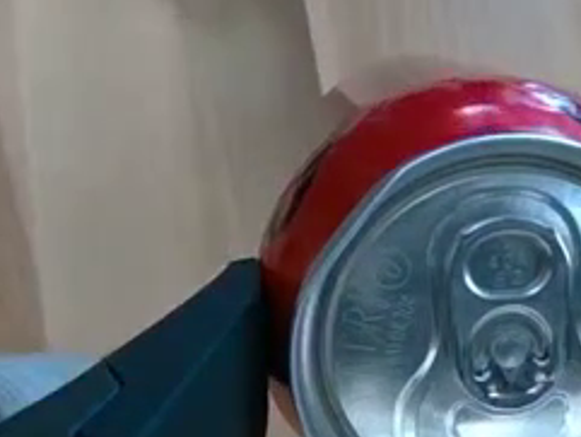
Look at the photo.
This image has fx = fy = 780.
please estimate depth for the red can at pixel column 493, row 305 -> Approximately 9 cm.
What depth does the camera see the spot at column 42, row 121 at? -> Approximately 33 cm.
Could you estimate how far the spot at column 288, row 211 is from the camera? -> Approximately 10 cm.
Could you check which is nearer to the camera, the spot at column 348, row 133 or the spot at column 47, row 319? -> The spot at column 348, row 133.
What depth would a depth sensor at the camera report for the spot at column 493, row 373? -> Approximately 9 cm.
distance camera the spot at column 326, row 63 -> Approximately 27 cm.
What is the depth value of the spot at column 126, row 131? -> Approximately 32 cm.
